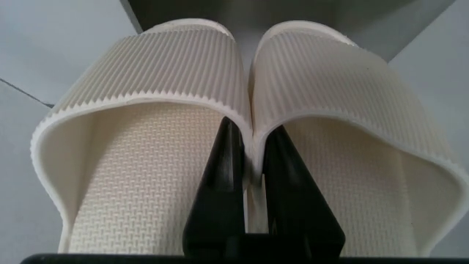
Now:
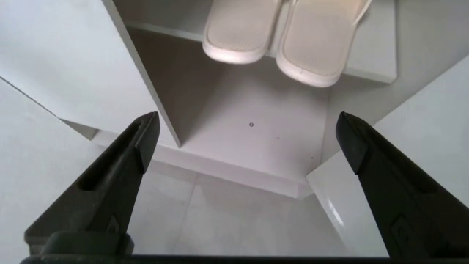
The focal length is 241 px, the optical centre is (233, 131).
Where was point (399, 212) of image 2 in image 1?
on the gripper
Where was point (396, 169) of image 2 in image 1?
on the gripper
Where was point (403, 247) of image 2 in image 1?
on the gripper
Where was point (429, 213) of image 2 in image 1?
on the gripper
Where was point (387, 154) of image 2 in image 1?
on the gripper
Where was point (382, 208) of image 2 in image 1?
on the gripper
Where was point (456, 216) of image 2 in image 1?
on the gripper
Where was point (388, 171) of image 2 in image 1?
on the gripper
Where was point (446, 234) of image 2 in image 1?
on the gripper
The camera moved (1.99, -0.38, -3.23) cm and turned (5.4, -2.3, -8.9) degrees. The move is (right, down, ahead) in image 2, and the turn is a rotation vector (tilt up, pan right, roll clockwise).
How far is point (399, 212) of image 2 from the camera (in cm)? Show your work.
Match in image 1: it moves with the camera, so can't triangulate
Depth ≈ 7.8 cm
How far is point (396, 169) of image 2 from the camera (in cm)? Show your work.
Match in image 1: it moves with the camera, so can't triangulate
Depth ≈ 8.3 cm
